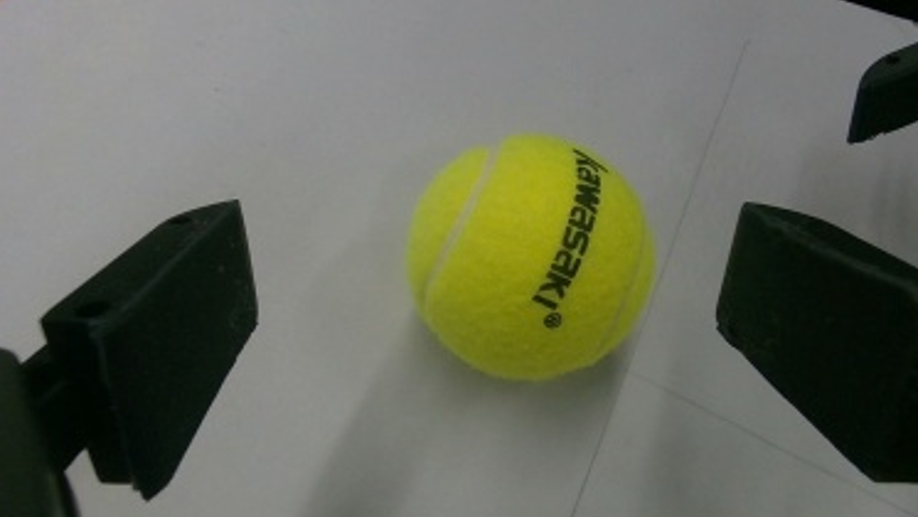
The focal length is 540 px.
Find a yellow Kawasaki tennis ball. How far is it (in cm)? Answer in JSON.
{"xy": [530, 254], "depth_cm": 11.9}
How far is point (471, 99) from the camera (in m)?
0.23
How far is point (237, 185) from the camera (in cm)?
19.4
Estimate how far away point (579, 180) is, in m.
0.12
